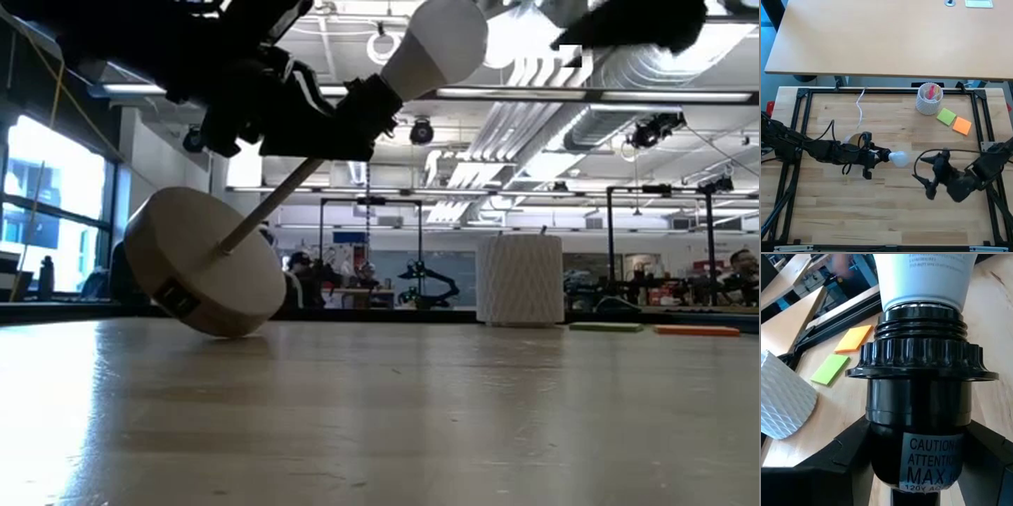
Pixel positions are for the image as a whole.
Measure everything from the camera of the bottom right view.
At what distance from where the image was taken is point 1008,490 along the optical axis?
0.06 meters

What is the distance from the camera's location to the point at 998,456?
0.06 metres

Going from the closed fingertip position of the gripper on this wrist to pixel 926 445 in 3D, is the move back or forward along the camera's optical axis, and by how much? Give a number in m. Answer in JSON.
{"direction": "back", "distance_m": 0.035}

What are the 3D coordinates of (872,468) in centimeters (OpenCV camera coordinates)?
(-0.5, 3.3, 8.4)

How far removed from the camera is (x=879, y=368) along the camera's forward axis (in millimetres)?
74

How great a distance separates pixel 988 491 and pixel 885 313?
68 mm

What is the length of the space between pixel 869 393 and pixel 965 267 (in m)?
0.06

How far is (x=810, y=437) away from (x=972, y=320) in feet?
1.08

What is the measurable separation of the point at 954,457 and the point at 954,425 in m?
0.01

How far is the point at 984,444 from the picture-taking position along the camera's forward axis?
69 mm

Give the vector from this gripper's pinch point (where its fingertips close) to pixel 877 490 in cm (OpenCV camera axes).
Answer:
(-2.5, 10.8, 15.1)

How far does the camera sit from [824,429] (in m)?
0.38

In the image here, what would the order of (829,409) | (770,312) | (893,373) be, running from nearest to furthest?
(893,373) → (829,409) → (770,312)

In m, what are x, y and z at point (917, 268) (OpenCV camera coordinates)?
(0.011, -0.039, 0.079)

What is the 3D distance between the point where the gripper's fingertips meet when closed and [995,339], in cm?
25.4

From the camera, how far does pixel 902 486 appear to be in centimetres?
7.7

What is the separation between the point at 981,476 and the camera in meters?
0.07

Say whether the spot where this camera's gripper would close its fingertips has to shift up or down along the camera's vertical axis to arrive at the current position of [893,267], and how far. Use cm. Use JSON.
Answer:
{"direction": "up", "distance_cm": 6.1}

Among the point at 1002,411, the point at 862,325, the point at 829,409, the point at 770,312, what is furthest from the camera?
the point at 770,312

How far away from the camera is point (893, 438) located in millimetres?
77

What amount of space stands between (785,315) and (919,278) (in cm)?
122.0

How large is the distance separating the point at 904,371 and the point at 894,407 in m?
0.01

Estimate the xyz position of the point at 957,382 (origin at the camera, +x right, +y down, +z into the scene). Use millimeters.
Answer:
(24, 1, 75)

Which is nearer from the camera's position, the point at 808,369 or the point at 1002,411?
the point at 1002,411

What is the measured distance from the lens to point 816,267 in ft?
6.62

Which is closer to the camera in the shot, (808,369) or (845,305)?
(808,369)

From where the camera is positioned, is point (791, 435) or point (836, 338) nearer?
point (791, 435)
